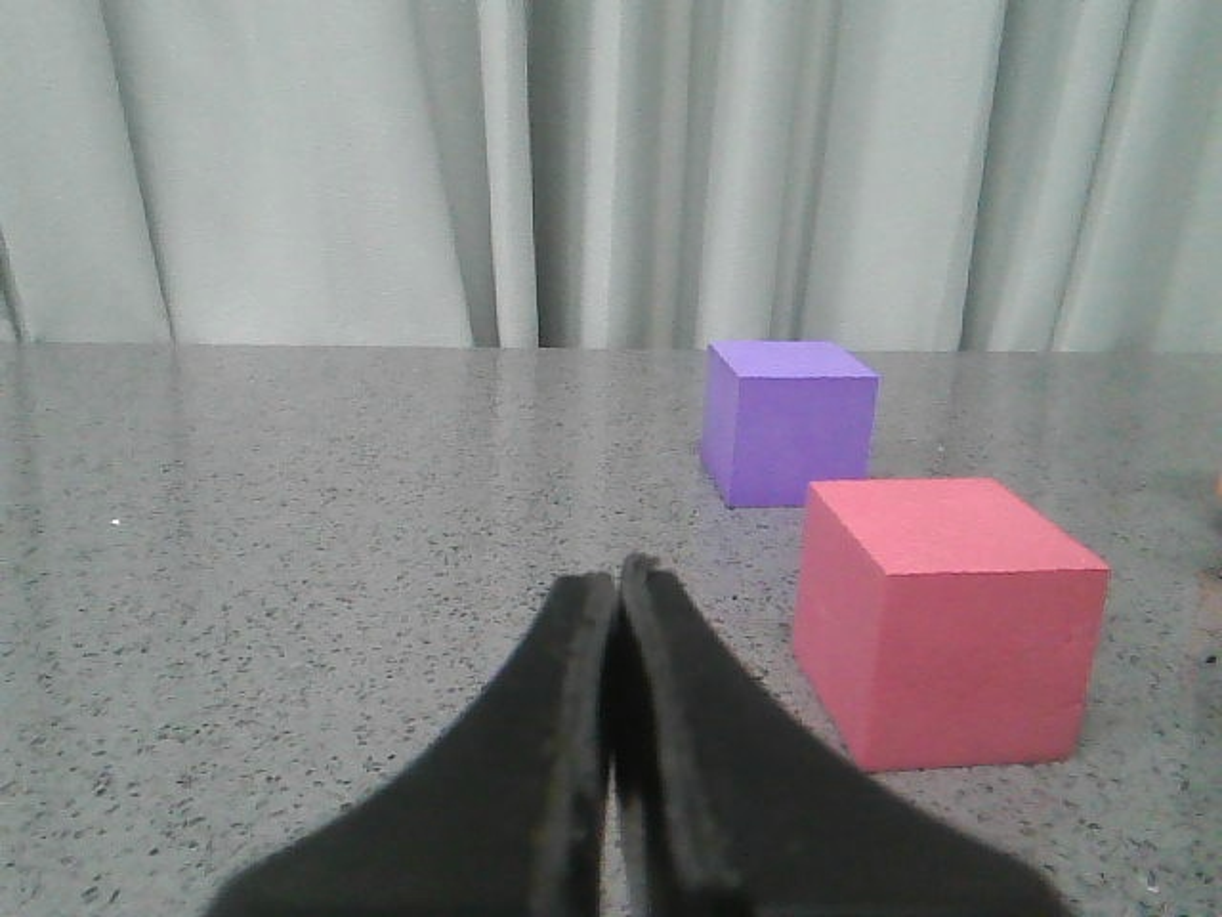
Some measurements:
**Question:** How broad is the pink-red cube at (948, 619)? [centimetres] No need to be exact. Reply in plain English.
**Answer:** I'd say 8cm.

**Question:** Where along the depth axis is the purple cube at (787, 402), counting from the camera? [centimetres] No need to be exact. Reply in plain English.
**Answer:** The camera is 39cm from the purple cube at (787, 402).

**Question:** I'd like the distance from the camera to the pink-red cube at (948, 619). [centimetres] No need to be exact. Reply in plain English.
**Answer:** Approximately 24cm.

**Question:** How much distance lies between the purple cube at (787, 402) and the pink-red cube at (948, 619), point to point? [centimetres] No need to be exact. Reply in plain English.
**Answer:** It comes to 17cm.

